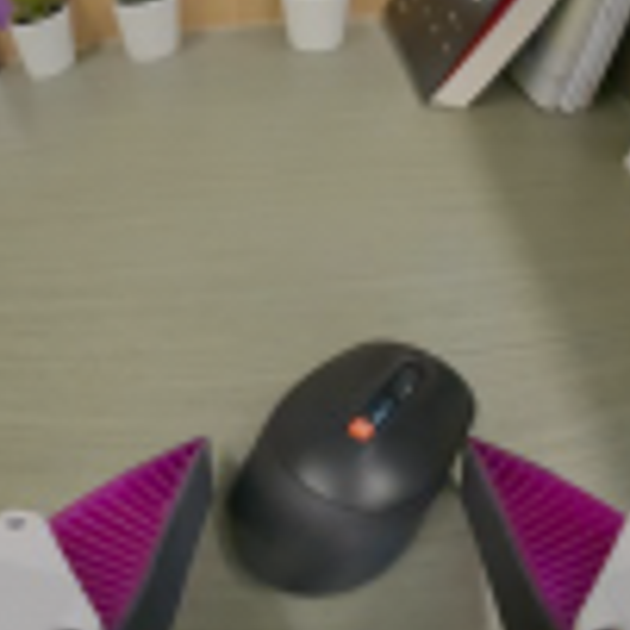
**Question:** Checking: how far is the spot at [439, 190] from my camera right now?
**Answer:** Close to 12.1 inches.

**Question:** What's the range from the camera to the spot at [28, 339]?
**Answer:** That's 9.7 inches.

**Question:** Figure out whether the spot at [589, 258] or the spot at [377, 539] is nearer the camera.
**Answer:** Looks like the spot at [377, 539].

